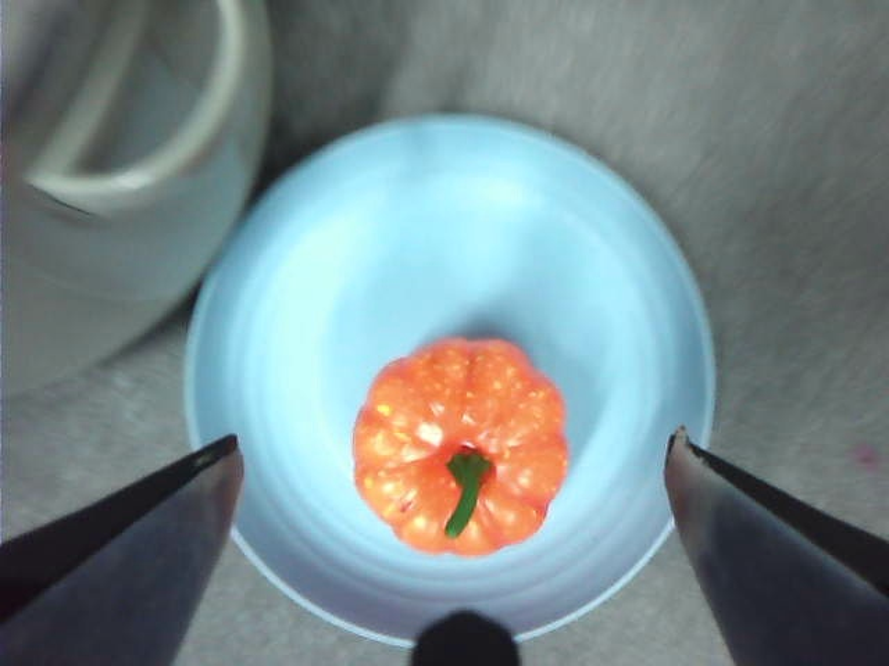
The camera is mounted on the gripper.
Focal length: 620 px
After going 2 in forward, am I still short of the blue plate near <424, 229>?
yep
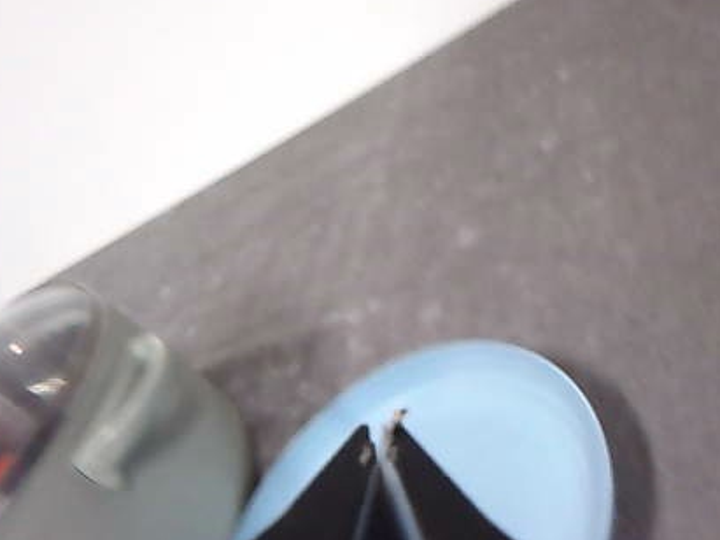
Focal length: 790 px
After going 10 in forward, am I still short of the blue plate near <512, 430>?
nope
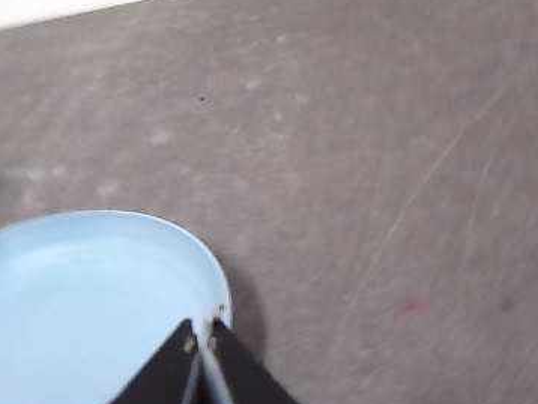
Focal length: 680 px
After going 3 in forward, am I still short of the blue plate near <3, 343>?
yep
